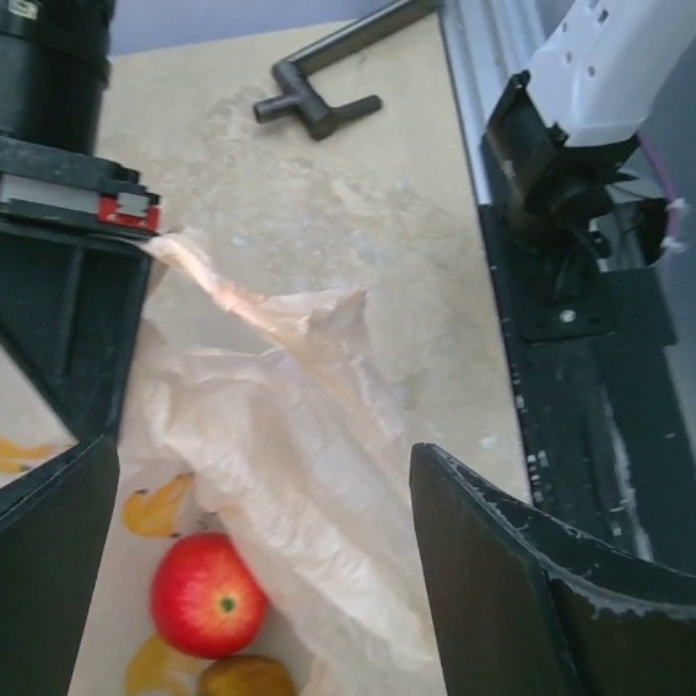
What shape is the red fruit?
Round, like a ball.
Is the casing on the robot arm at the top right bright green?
No, it's white.
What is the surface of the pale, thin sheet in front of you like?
It is crumpled, with many creases and folds.
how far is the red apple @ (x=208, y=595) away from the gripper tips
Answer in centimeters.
26.6 centimetres
